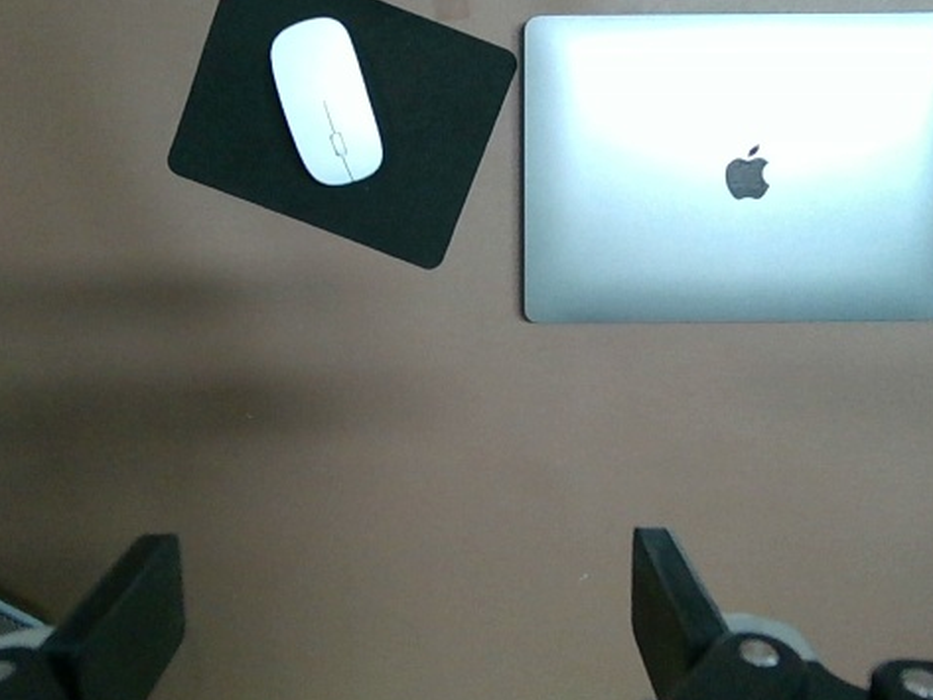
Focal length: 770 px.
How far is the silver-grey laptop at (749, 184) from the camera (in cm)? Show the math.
Actual span ≈ 20.8 cm
Endpoints: (748, 16), (750, 319)
Apparent span = √((750 − 748)² + (319 − 16)²) = 303 px
Distance = focal length × actual span / apparent span = 770 × 20.8 / 303 = 52.9 cm
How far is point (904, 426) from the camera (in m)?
0.555
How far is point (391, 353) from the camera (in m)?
0.555
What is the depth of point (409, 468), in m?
0.569
